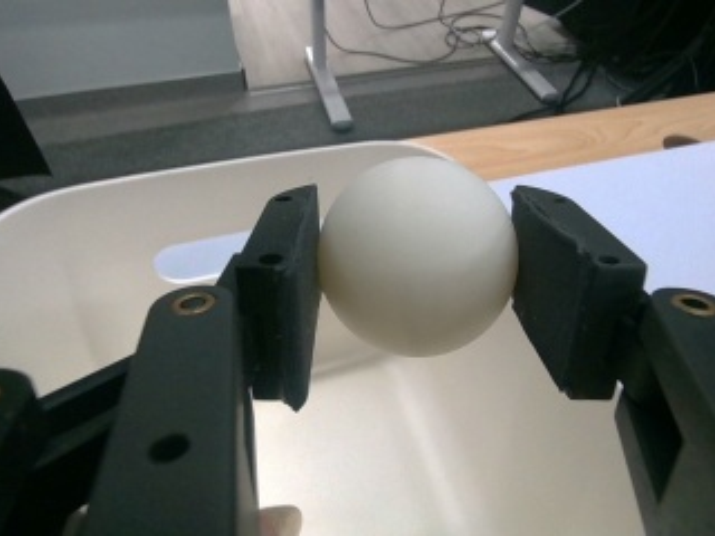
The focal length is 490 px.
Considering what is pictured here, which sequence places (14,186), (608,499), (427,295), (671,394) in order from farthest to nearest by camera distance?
(14,186), (608,499), (427,295), (671,394)

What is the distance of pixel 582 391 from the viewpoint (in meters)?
0.087

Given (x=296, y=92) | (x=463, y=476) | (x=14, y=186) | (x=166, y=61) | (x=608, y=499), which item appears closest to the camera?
(x=608, y=499)

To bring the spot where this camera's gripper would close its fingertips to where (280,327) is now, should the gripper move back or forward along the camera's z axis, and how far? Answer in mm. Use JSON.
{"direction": "back", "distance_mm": 24}

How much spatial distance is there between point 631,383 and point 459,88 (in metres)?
1.944

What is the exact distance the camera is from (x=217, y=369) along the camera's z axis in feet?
0.211

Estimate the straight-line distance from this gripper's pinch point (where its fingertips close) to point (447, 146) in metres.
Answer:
0.402

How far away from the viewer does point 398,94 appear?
1800 mm

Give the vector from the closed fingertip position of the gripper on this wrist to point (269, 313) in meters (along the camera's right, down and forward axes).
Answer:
(-0.025, 0.012, -0.025)

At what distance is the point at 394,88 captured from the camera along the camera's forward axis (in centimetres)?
183.1

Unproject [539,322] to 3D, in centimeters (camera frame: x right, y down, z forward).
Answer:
(3.7, 1.1, 9.7)

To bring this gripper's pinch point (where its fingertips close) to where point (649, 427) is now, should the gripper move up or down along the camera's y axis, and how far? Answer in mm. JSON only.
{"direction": "down", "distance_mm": 29}

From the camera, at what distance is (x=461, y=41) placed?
2.096 meters

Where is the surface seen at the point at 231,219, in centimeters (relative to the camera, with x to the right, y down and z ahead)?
(-5.4, -2.1, 21.0)

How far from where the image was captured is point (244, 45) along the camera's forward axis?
6.579 feet

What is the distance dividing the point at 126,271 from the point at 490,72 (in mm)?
2001

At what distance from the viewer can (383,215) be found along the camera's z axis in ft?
0.340

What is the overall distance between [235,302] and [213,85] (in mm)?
1836

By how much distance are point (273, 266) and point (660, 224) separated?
40.4 centimetres

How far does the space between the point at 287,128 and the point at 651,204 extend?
4.578 feet

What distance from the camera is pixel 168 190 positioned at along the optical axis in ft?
0.636

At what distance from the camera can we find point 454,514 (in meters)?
0.240

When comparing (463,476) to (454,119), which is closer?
(463,476)

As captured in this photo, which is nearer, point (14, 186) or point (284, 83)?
point (14, 186)

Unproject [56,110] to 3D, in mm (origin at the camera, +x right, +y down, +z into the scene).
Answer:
(-993, -522, 1651)

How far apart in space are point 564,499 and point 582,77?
7.009ft
